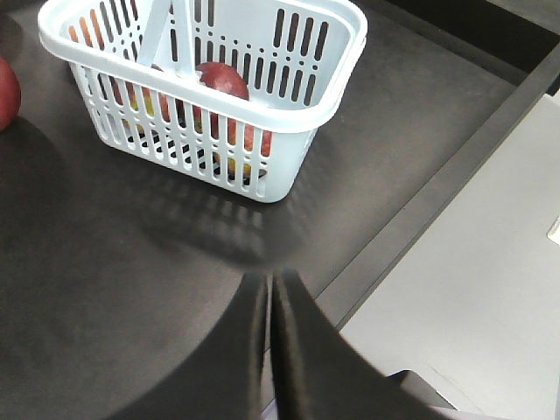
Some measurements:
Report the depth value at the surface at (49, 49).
0.365m.

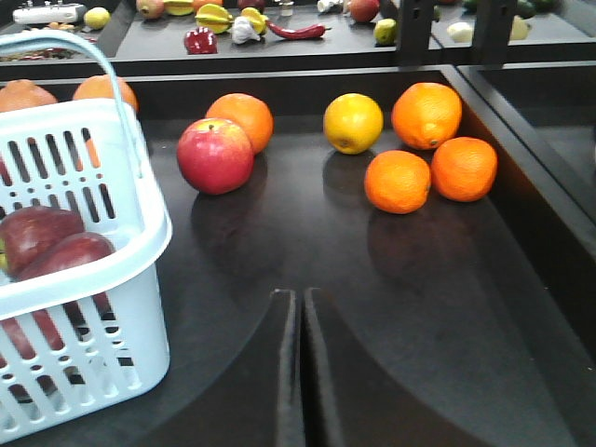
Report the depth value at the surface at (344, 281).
0.458m.

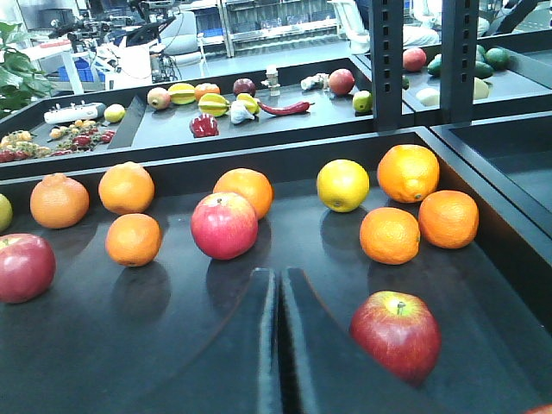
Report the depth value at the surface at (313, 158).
0.819m.

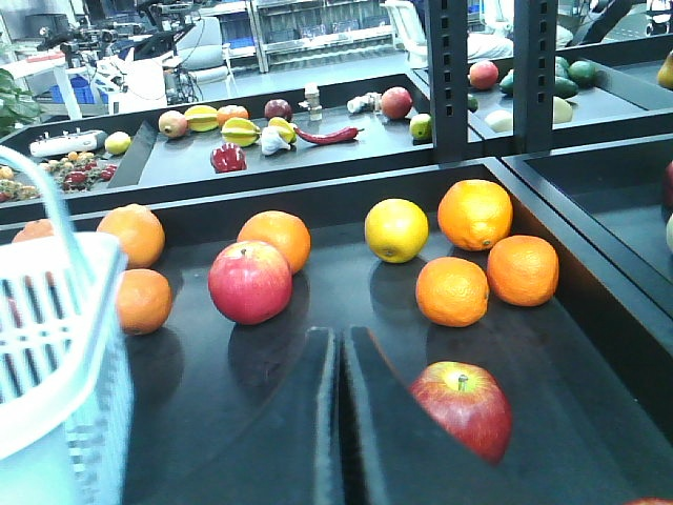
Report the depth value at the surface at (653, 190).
0.787m.

